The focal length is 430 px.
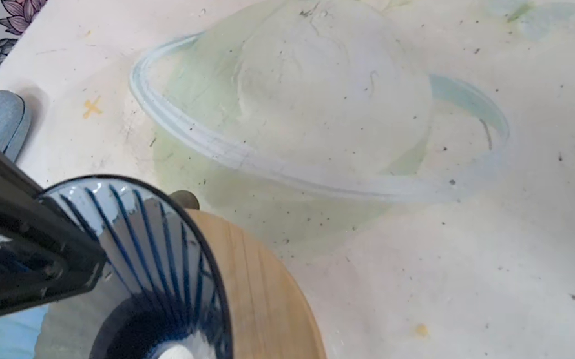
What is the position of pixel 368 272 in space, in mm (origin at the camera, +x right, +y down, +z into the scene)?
(43, 50, 269)

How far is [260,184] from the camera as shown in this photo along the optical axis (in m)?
0.301

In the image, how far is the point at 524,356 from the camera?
0.796 feet

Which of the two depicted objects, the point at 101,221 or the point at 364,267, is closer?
the point at 101,221

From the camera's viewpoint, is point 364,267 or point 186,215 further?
point 364,267

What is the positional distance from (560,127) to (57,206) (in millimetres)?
261

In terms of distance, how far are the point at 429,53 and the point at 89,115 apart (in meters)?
0.270

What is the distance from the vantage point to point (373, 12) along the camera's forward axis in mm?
320

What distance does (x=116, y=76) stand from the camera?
1.193ft

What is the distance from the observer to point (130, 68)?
0.362 m

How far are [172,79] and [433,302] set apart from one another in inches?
9.34

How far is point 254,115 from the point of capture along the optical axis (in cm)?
31.8

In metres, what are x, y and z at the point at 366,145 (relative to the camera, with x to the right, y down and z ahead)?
(0.046, -0.020, 0.292)

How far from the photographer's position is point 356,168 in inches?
11.39

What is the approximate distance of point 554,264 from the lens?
0.252 m

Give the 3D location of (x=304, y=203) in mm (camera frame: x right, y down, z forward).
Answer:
(8, 14, 290)

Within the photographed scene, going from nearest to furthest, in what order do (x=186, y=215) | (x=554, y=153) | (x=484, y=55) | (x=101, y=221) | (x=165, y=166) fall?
(x=186, y=215), (x=101, y=221), (x=554, y=153), (x=484, y=55), (x=165, y=166)

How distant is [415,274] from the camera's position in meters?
0.264

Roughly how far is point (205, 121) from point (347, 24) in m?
0.121

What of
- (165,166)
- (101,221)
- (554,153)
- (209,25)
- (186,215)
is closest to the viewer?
(186,215)

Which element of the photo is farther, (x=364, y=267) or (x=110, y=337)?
(x=364, y=267)

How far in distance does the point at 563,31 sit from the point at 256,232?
208mm

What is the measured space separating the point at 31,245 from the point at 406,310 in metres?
0.203
